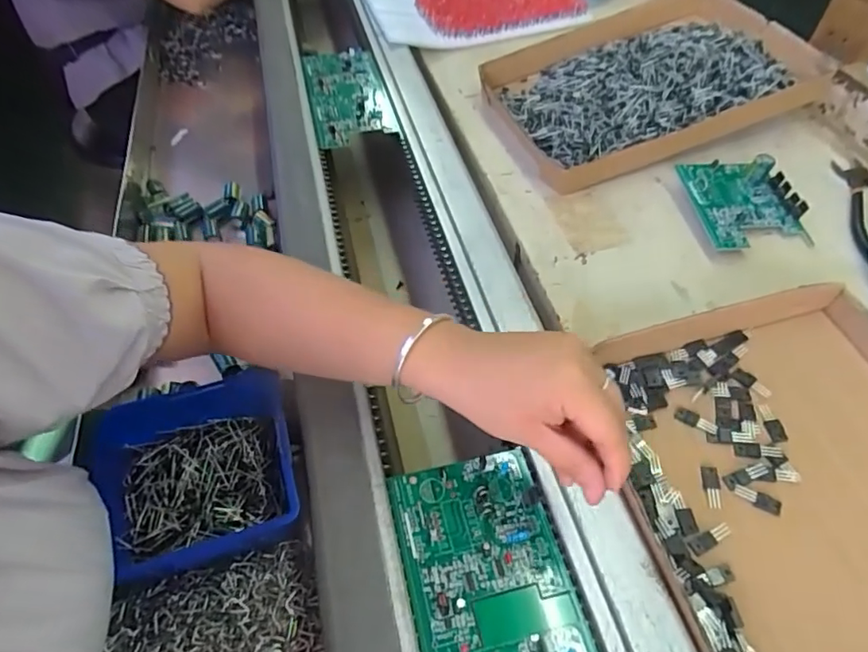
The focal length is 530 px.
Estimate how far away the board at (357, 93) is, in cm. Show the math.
Edges: (321, 53), (342, 147)
Actual size ≈ 12.4 cm
Size in pixels = √((342 - 321)² + (147 - 53)²) = 96 px
Depth = focal length · actual size / size in pixels = 530 · 12.4 / 96 = 68.5 cm
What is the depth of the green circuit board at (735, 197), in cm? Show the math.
Edges: (676, 166), (812, 244)
Actual size ≈ 15.1 cm
Size in pixels = √((812 - 676)² + (244 - 166)²) = 157 px
Depth = focal length · actual size / size in pixels = 530 · 15.1 / 157 = 51.0 cm
